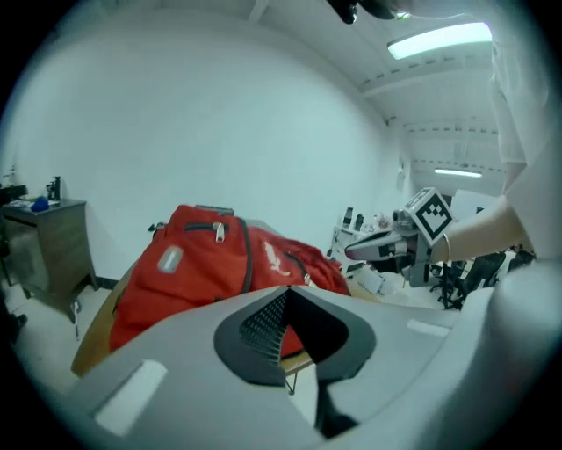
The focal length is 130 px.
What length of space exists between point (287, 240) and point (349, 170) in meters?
1.467

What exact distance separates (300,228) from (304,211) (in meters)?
0.179

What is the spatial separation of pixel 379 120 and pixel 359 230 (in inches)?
78.00

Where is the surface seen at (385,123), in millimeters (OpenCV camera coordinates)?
(1893, -1854, 1712)

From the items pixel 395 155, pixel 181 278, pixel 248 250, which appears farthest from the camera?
pixel 395 155

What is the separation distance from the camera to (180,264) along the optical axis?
14.6 cm

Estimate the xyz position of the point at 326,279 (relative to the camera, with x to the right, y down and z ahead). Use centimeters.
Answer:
(11.7, 15.1, 33.4)

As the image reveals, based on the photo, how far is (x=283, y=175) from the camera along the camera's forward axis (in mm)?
1077

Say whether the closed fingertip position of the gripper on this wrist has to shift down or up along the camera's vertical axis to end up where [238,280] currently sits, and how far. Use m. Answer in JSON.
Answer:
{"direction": "down", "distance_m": 0.025}

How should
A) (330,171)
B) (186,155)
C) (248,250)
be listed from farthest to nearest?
1. (330,171)
2. (186,155)
3. (248,250)

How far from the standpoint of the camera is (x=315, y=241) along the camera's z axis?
57.51 inches

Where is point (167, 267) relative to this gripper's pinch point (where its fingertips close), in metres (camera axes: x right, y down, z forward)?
(-0.151, 0.001, 0.020)

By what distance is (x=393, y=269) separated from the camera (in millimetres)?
211

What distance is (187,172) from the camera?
0.747 meters

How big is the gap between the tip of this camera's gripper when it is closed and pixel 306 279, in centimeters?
16.2

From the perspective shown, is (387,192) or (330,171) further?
(387,192)

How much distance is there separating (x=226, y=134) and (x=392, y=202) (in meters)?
2.572

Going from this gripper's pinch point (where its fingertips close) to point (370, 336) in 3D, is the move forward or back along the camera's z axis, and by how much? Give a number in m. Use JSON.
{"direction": "back", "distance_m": 0.067}

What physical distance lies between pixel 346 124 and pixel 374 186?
1.101m

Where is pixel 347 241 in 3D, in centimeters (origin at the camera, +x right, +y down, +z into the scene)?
(77.9, 20.6, 150.5)

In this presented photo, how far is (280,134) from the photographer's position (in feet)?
3.184

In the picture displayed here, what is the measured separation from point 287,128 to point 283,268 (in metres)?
1.151

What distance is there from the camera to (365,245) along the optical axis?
210 mm

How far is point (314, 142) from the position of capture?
113.7cm

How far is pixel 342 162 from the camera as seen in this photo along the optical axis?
1.367m

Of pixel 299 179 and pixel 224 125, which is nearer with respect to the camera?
pixel 224 125

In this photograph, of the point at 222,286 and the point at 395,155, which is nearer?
the point at 222,286
